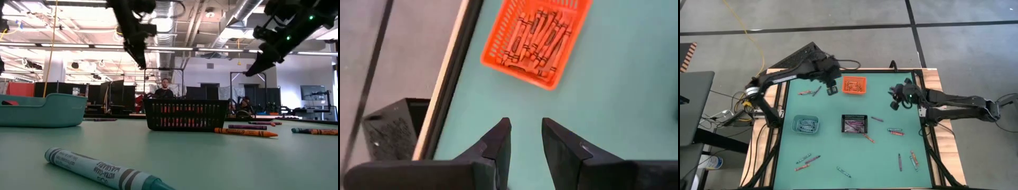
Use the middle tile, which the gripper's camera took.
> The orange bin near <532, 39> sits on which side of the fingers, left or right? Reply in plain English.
Measured against the claw, the orange bin near <532, 39> lies right.
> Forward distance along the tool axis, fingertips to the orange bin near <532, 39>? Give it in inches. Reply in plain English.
The approach depth from the fingertips to the orange bin near <532, 39> is about 8.2 in.
